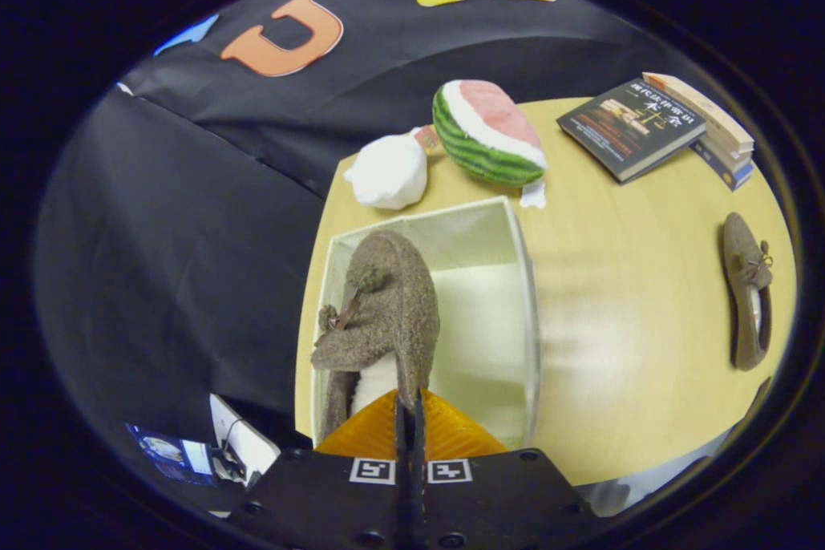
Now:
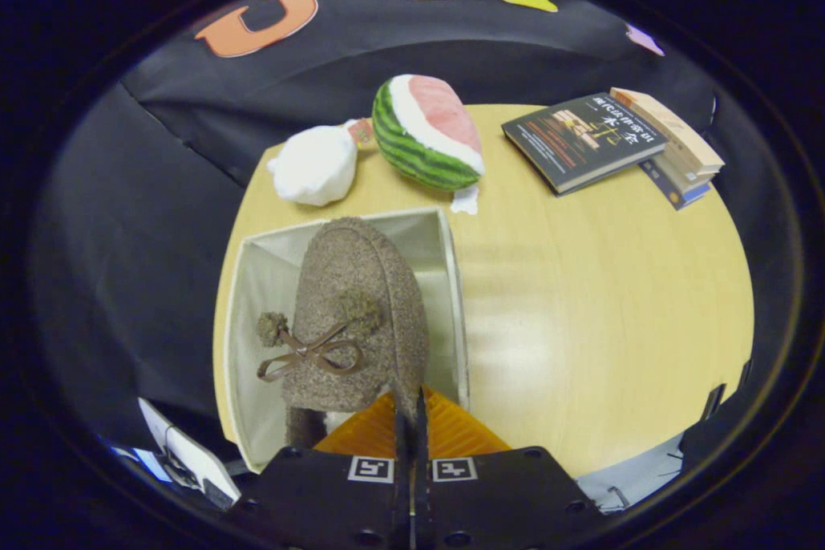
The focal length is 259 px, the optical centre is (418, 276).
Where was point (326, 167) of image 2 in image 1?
[400, 173]
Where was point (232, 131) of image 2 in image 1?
[302, 145]
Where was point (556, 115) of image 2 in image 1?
[603, 105]
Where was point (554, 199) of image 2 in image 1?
[618, 187]
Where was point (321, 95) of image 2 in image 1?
[381, 107]
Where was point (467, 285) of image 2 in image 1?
[540, 278]
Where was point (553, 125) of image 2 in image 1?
[603, 115]
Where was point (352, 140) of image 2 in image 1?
[420, 147]
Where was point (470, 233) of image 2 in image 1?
[540, 226]
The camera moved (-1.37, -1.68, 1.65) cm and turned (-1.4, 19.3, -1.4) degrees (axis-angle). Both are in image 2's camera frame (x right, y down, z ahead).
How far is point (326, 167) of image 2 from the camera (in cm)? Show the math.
Match in image 1: (400, 173)
Lens distortion: too large to triangulate
Depth: about 32.6 cm
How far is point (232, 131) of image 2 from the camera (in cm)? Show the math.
Match in image 1: (302, 145)
Lens distortion: too large to triangulate
Depth: about 47.4 cm
